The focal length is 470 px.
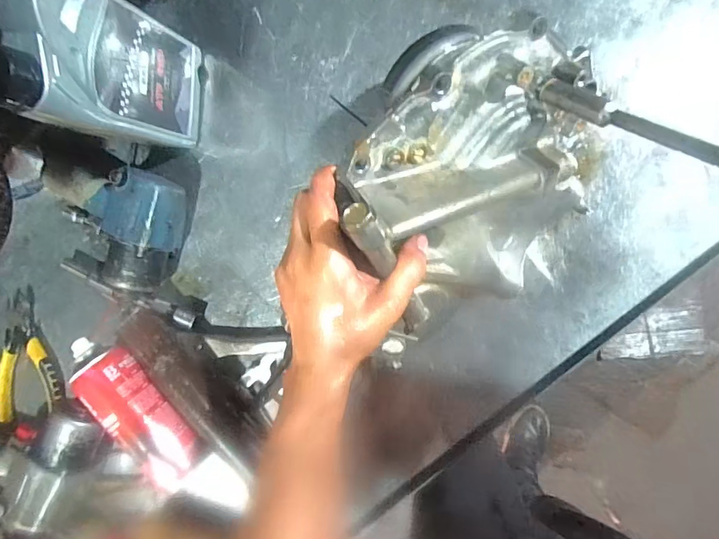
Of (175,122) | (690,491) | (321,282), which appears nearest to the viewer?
(321,282)

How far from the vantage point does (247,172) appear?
21.39 inches

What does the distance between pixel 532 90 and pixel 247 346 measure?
403 mm

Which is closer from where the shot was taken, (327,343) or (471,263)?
(327,343)

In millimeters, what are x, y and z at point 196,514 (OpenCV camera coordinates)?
(-202, 303, 579)

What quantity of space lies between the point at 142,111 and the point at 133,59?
46 mm

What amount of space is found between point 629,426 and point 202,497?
3.718 feet

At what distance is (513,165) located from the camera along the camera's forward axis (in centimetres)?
34.9

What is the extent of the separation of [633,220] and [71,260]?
63.8cm

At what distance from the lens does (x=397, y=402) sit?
1.689 feet

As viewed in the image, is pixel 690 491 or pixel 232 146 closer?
pixel 232 146

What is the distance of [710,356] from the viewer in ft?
4.084

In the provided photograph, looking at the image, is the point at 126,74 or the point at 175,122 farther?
the point at 175,122

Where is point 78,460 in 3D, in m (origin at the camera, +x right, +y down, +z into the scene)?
(-0.333, 0.226, 0.553)

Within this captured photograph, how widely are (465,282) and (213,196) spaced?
0.315m

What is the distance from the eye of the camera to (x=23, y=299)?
1.967 ft

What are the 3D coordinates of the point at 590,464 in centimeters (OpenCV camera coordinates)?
(61.1, 51.7, 125.8)

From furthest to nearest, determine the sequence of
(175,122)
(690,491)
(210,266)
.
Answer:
(690,491) > (210,266) > (175,122)

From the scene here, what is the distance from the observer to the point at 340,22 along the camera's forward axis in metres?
0.514

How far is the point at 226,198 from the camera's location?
1.777 feet

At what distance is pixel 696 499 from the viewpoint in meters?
1.254

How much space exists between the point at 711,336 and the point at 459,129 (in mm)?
1261

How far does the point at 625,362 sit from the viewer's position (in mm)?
1241
